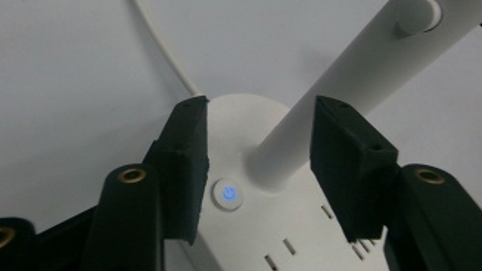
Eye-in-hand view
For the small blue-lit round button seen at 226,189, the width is 0.6 inches.
